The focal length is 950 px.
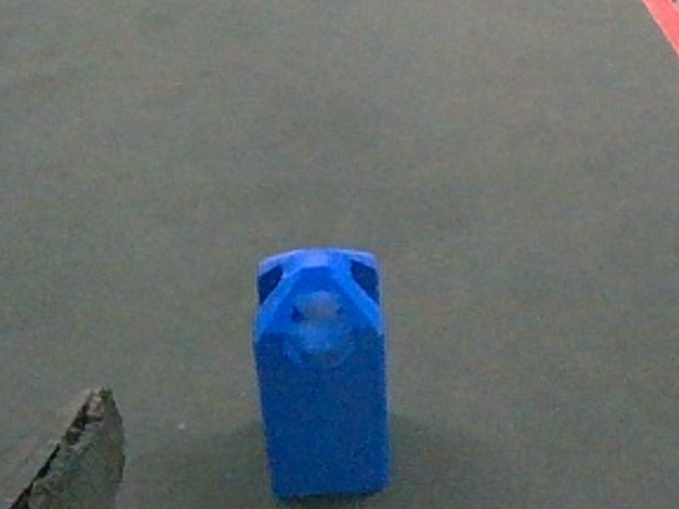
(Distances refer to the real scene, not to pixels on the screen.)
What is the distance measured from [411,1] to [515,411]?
56.5cm

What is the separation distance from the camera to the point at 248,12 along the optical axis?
861 mm

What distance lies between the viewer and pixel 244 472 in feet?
1.25

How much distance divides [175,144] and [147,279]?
0.532 feet

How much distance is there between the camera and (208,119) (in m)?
0.67

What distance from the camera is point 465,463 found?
0.38m

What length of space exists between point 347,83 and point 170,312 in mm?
305

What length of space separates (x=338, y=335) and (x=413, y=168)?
0.29 m

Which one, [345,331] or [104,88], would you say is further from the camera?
[104,88]

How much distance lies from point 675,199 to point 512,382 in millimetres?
210

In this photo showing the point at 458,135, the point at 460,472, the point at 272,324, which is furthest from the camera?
the point at 458,135

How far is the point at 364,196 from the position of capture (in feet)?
1.87

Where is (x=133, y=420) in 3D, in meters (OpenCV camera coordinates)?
(-0.086, 0.070, 0.410)

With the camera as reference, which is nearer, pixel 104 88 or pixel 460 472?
pixel 460 472

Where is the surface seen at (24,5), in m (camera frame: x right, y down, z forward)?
(-0.291, -0.232, 0.889)

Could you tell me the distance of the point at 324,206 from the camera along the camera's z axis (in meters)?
0.56

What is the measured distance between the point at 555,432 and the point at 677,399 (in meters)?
0.06

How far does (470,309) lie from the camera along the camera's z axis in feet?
1.53

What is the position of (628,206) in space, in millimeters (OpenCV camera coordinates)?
(173, -29, 553)

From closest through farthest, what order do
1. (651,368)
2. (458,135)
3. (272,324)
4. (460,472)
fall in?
(272,324) < (460,472) < (651,368) < (458,135)

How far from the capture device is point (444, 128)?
651 mm

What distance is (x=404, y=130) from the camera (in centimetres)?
64.8

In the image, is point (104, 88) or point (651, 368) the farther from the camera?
point (104, 88)
